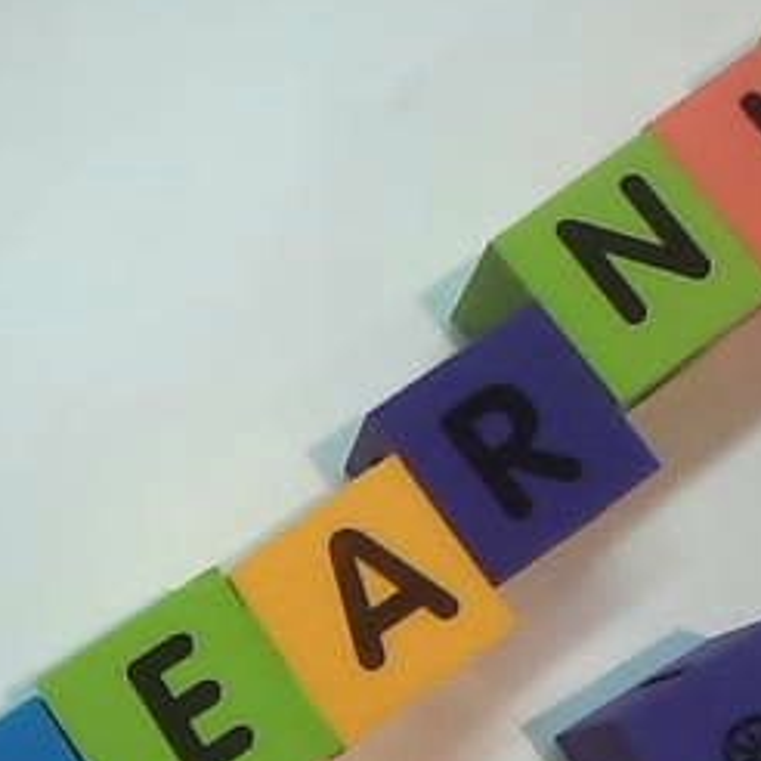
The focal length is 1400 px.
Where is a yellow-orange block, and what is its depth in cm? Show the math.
Location: (369, 595)
Edges: (310, 514), (432, 685)
Span in pixels = sqrt((432 - 310)**2 + (685 - 514)**2) = 210 px
Actual span ~ 4.7 cm
Distance from the camera = focal length * actual span / span in pixels = 1400 * 4.7 / 210 = 31.3 cm
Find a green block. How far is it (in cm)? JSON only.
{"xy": [184, 709], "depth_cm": 30.5}
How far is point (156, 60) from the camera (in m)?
0.392
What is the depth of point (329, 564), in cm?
31.4
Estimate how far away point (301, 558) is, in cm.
31.4
